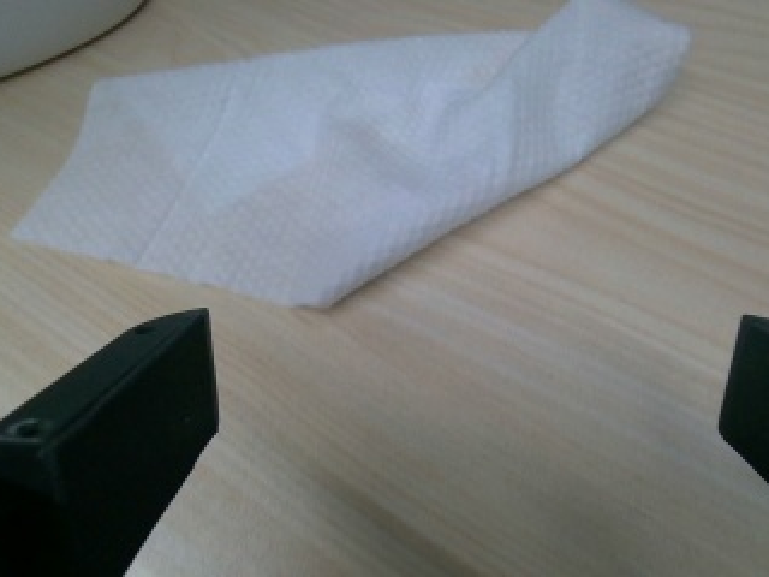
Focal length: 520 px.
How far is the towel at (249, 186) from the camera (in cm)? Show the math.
True size ≈ 20.3 cm
Edges: (18, 225), (630, 123)
Apparent size = √((630 − 18)² + (225 − 123)²) = 620 px
Distance = focal length × true size / apparent size = 520 × 20.3 / 620 = 17.0 cm
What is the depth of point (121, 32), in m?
0.210
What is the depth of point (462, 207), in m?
0.157
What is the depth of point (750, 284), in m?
0.150
